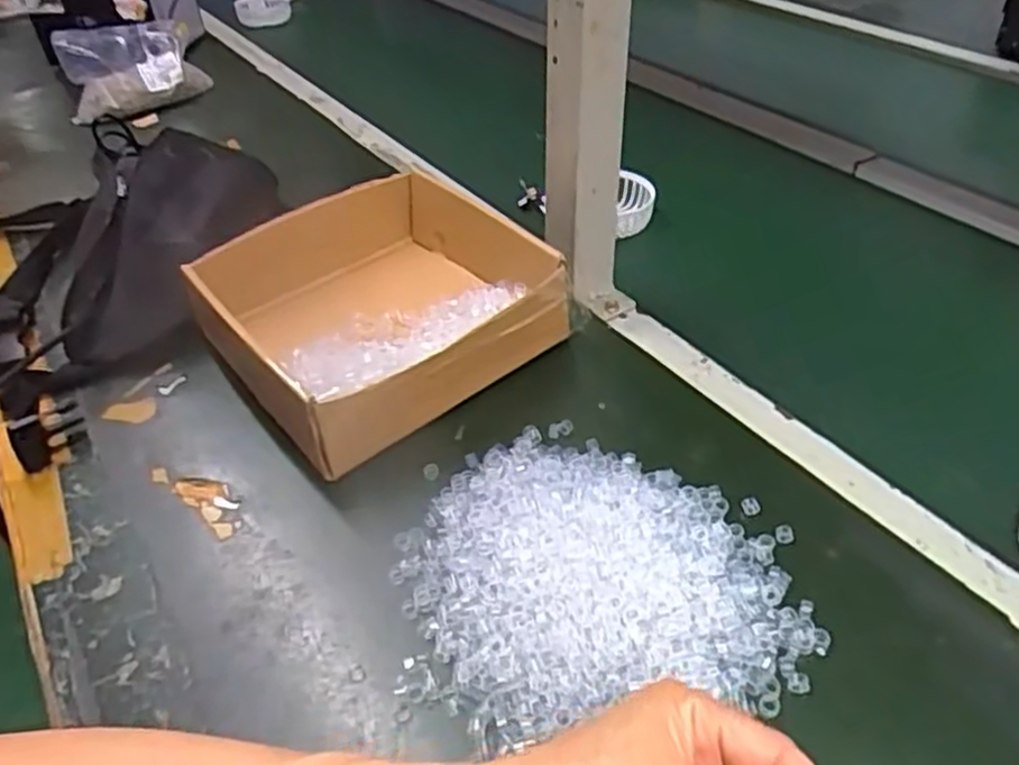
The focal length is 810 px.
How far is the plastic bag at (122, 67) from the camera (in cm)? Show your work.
Opposite edges: (72, 120), (213, 83)
Real size ≈ 17.9 cm
Size in pixels = √((213 - 72)² + (120 - 83)²) = 146 px
Depth = focal length · real size / size in pixels = 810 · 17.9 / 146 = 99.3 cm
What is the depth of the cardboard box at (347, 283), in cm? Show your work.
Opposite edges: (262, 408), (538, 238)
Real size ≈ 23.5 cm
Size in pixels = √((538 - 262)² + (408 - 238)²) = 324 px
Depth = focal length · real size / size in pixels = 810 · 23.5 / 324 = 58.8 cm
